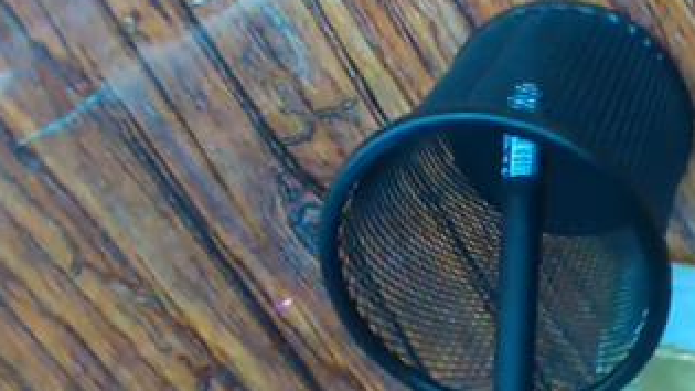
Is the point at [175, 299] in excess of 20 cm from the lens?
Yes.
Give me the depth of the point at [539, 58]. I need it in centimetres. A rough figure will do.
Close to 26 cm.
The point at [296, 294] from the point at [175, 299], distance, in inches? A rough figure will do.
2 in
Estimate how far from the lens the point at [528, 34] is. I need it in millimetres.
About 280 mm.
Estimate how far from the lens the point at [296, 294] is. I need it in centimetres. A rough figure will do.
I'd say 40 cm.
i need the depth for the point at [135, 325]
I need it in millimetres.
That's 443 mm.
